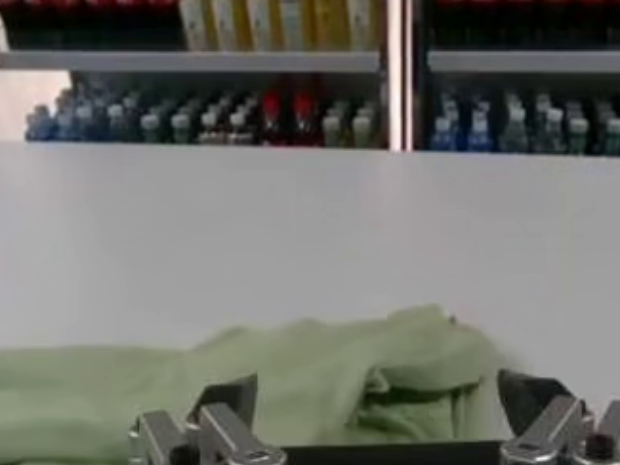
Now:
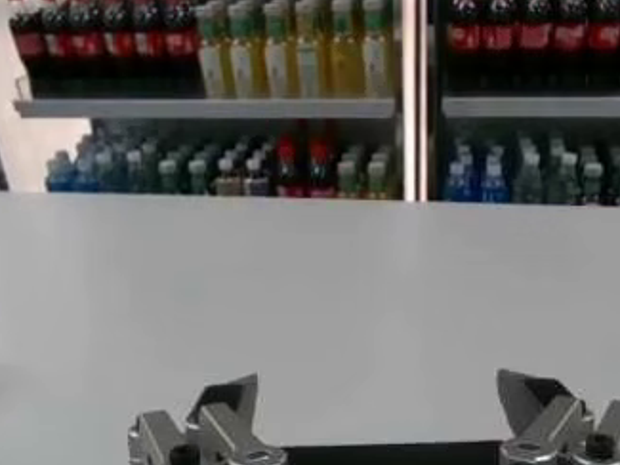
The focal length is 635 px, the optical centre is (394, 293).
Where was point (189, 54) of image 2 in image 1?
[170, 4]
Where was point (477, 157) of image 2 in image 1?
[463, 112]
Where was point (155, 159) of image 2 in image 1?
[137, 113]
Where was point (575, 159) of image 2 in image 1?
[560, 115]
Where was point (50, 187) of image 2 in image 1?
[29, 139]
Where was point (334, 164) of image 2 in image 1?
[319, 120]
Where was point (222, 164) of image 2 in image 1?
[205, 119]
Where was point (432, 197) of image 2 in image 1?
[418, 148]
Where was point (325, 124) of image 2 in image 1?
[309, 79]
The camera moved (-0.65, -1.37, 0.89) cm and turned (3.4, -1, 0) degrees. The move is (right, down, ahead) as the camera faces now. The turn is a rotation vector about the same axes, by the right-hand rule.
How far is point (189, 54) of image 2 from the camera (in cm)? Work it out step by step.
Same point in image 1: (170, 4)
Lens distortion: small
Corrected for the turn = (170, 4) rotated by (-3.4, 1, 0) degrees = (188, 50)
Disparity in y = 50 − 54 = -4 px, too small to triangulate
Depth by eye ≈ 137.6 cm
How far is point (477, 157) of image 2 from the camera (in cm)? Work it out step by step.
Same point in image 1: (463, 112)
Lens distortion: small
Corrected for the turn = (463, 112) rotated by (-3.4, 1, 0) degrees = (473, 152)
Disparity in y = 152 − 157 = -5 px, too small to triangulate
Depth by eye ≈ 150.1 cm
